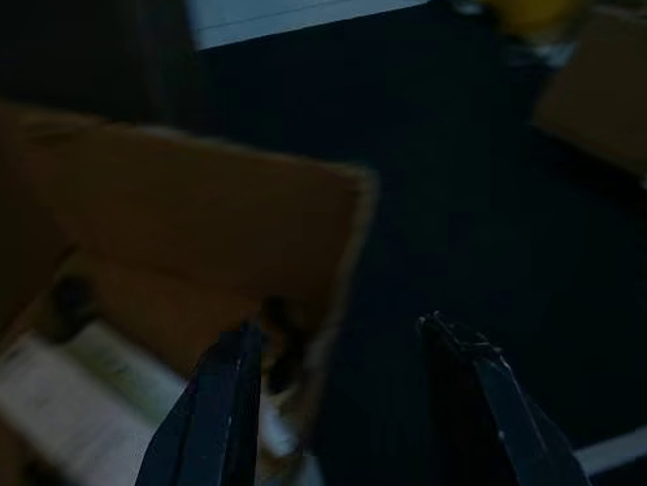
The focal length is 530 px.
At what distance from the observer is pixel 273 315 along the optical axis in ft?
1.611

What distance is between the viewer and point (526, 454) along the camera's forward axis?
0.069m

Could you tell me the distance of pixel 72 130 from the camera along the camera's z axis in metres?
0.419

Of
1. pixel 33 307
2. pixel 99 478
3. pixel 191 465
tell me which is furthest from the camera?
pixel 33 307

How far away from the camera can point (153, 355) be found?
0.454 metres

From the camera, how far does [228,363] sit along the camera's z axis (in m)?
0.085

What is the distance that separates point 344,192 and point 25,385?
29.5 cm

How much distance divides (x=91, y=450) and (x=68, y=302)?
0.540 ft

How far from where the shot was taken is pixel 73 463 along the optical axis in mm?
368

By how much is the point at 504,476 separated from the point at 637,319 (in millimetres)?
994

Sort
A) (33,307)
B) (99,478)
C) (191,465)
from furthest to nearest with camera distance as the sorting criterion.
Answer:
1. (33,307)
2. (99,478)
3. (191,465)

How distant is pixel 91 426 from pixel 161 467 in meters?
0.368

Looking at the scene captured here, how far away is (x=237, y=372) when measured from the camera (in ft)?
0.273

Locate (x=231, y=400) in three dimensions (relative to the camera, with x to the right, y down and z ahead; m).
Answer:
(-0.014, 0.023, 0.077)

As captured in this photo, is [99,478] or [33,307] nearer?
[99,478]

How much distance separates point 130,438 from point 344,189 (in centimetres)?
24.1

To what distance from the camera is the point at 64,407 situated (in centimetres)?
39.6

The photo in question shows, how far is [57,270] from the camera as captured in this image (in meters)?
0.524

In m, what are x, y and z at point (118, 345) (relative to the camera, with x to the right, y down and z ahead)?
(-0.173, 0.086, 0.440)

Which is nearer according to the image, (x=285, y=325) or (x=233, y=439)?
(x=233, y=439)

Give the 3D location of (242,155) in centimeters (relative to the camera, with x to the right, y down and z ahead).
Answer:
(-5.9, -6.3, 38.5)

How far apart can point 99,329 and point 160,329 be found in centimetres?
5.4
